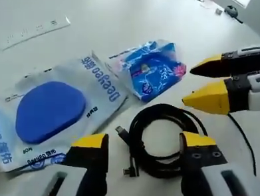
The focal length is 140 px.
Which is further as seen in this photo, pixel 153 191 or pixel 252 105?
pixel 153 191

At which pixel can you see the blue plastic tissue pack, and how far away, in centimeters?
(150, 67), 24.1 centimeters

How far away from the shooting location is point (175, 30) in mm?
379

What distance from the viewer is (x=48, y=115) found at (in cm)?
16.0

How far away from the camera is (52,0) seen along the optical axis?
1.194ft

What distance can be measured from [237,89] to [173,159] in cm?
12.3

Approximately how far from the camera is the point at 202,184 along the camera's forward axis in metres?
0.053

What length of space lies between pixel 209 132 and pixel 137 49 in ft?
0.698

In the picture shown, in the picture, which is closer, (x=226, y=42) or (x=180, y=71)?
(x=180, y=71)

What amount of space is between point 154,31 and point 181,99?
22.0 centimetres

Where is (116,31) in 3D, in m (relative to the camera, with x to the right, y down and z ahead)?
(-0.035, -0.160, 0.311)

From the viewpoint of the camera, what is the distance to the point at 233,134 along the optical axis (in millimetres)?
208

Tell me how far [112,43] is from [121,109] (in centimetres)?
15.6

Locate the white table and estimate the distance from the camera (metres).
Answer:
(87, 7), 0.360 metres

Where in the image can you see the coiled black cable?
[161, 141]

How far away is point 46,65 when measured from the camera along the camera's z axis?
21.6 centimetres

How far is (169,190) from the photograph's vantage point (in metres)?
0.149

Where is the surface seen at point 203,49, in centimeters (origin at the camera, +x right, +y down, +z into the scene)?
(21.4, -13.8, 35.2)

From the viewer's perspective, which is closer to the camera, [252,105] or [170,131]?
[252,105]

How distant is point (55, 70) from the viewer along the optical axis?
0.645 ft
